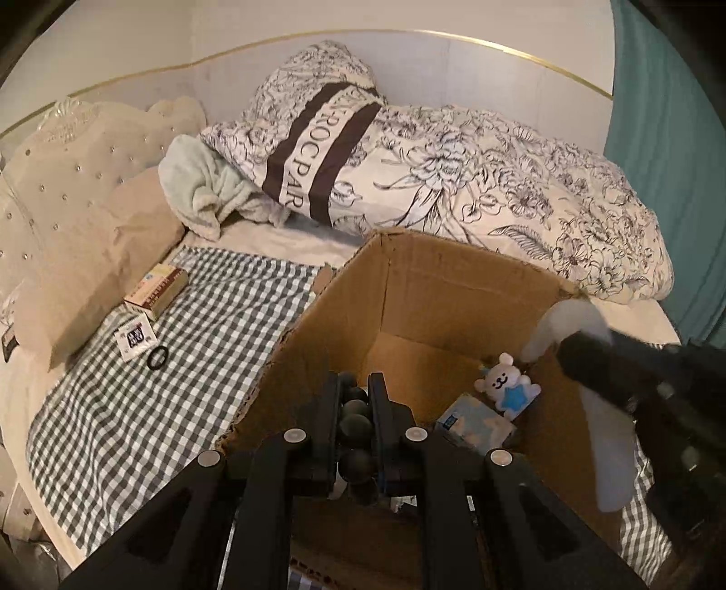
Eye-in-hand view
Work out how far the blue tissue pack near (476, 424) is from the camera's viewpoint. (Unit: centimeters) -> 23.7 centimeters from the camera.
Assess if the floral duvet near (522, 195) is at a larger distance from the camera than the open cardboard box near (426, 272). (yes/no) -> Yes
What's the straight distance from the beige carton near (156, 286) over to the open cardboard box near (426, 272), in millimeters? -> About 413 millimeters apart.
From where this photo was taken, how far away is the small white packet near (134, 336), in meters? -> 0.326 meters.
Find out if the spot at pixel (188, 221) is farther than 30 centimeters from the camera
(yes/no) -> Yes
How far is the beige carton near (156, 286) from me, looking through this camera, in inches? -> Maybe 15.0 inches.
